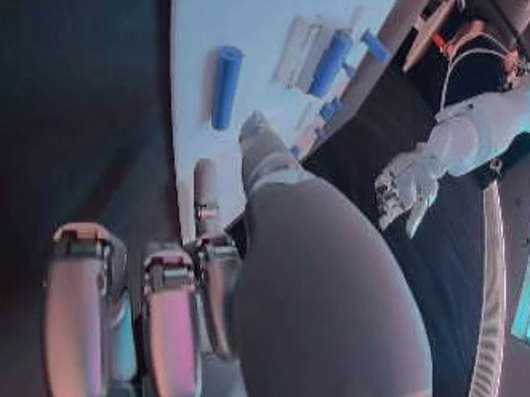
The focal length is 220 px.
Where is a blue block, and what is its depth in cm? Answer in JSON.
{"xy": [229, 58], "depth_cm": 11.3}
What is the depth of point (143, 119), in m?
0.12
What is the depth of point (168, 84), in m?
0.11
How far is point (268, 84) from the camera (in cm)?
18.4
